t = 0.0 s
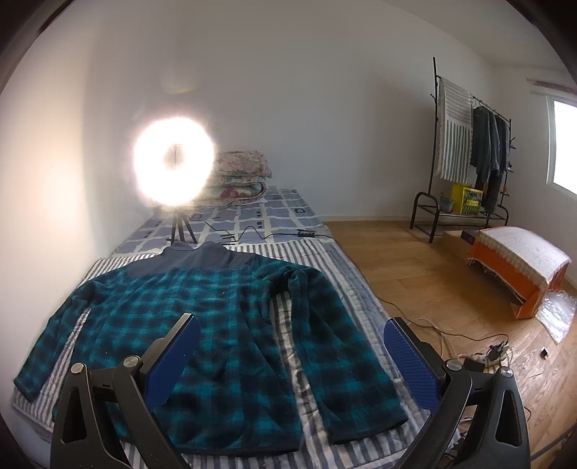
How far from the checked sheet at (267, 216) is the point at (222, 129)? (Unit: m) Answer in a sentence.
The distance from the point at (222, 129) to the checked sheet at (267, 216) is 1.00 m.
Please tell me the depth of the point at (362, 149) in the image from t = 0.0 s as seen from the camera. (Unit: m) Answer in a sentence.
The camera is separated from the point at (362, 149) in the image from t = 0.0 s by 1.84 m.
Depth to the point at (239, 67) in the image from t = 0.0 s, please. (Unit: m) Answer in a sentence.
Along the camera's viewing axis, the point at (239, 67) in the image from t = 0.0 s is 1.33 m out.
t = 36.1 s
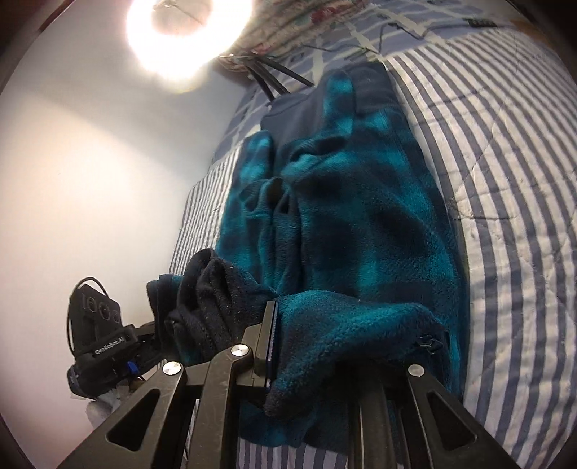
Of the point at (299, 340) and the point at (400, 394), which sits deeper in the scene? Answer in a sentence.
Comparing the point at (299, 340) with the point at (400, 394), the object at greater depth is the point at (299, 340).
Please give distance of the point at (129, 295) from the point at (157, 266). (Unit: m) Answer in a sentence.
The point at (157, 266) lies at a distance from the point at (129, 295) of about 0.13 m.
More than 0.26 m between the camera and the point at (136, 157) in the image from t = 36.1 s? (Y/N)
Y
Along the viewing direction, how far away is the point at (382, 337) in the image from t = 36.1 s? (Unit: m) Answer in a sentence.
The point at (382, 337) in the image from t = 36.1 s appears at a camera distance of 0.07 m.
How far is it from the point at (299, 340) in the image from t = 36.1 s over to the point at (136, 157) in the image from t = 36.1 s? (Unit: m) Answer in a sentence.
As the crow flies, the point at (299, 340) in the image from t = 36.1 s to the point at (136, 157) in the image from t = 36.1 s is 0.76 m.
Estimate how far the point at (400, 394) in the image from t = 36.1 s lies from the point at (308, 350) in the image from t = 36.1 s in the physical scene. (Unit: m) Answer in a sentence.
The vector from the point at (308, 350) in the image from t = 36.1 s to the point at (400, 394) in the image from t = 36.1 s has a length of 0.04 m.
